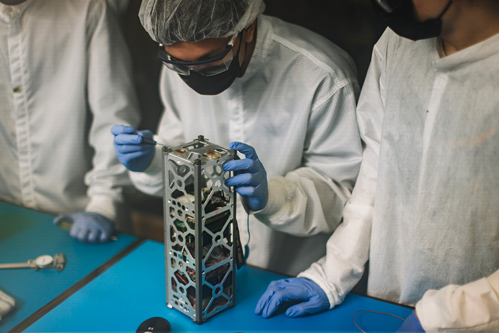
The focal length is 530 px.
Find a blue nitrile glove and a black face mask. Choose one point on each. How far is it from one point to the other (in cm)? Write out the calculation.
Blue nitrile glove: at (292, 294), depth ~ 111.5 cm
Black face mask: at (215, 79), depth ~ 115.9 cm
Difference across the image ~ 48.8 cm
Depth difference = 115.9 - 111.5 = 4.4 cm
Total distance = sqrt(difference across the image**2 + depth difference**2) = sqrt(48.8**2 + 4.4**2) = 49.0 cm
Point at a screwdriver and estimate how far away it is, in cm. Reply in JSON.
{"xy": [148, 140], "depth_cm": 118.0}
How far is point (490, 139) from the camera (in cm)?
93.5
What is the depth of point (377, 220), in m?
1.12
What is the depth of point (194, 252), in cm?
103.8
